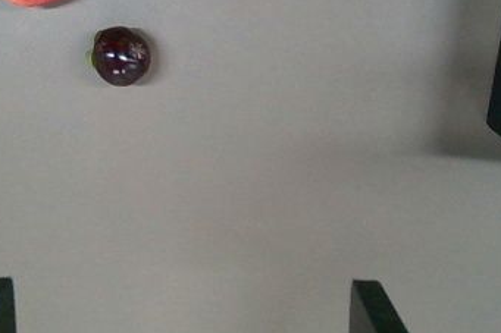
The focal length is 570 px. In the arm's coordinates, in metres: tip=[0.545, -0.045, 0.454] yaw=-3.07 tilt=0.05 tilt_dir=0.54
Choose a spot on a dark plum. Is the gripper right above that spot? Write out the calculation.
Dark plum: pixel (119, 55)
Spot straight below the gripper: (229, 104)
Error right in the picture ≈ -0.106 m
Error up in the picture ≈ 0.058 m
Picture right, in the arm's axes = (cos(yaw), sin(yaw)) = (cos(-3.07), sin(-3.07)) = (-0.997, -0.072)
Picture up, in the arm's axes = (-sin(yaw), cos(yaw)) = (0.072, -0.997)
Move = error right · picture right + error up · picture up = -0.106 · (-0.997, -0.072) + 0.058 · (0.072, -0.997) = (0.110, -0.050) m
New position = tip + move = (0.545, -0.045) + (0.110, -0.050) = (0.655, -0.095) m
Distance to move = √(0.110² + (-0.050)²) = 0.121 m
Lined up (within 0.02 m)? 0.121 ≥ 0.02, so no
